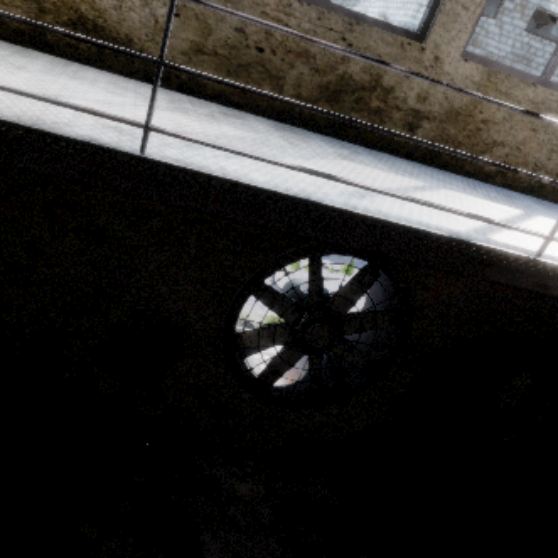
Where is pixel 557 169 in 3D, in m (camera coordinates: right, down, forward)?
(2.72, -1.03, 6.05)

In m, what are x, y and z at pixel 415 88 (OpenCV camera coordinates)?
(1.16, -1.66, 5.36)

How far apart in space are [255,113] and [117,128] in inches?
93.3

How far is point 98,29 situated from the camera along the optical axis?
4.53m

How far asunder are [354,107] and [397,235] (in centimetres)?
246

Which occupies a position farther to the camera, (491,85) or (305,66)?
(491,85)

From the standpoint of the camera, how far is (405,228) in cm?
307

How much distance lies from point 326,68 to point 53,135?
3198mm

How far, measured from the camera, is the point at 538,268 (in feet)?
11.1

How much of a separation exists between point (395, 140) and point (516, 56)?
89.8 ft

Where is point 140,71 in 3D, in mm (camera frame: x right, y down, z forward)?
(-1205, -1720, 4737)

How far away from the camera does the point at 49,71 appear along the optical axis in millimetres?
3829

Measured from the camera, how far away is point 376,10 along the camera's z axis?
31150mm

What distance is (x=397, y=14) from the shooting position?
28.8 m

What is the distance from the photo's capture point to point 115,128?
2.91m

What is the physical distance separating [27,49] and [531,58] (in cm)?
2991

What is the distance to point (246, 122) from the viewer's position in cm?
459

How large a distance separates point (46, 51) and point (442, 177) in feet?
11.7

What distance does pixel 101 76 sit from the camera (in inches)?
172
